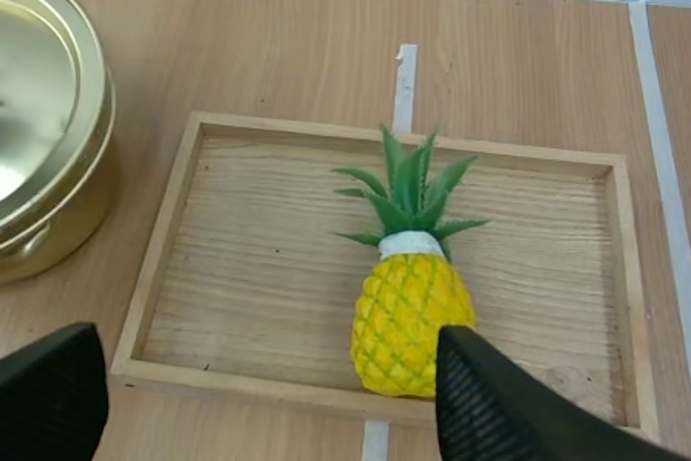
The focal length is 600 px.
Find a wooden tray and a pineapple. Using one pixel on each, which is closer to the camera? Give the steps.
Wooden tray: at (249, 283), depth ≈ 32.8 cm
Pineapple: at (415, 294), depth ≈ 26.2 cm
Compare the depths: 26.2 < 32.8
Closer: pineapple
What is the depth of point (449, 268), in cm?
27.6
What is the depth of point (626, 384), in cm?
29.2
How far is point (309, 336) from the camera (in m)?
0.313
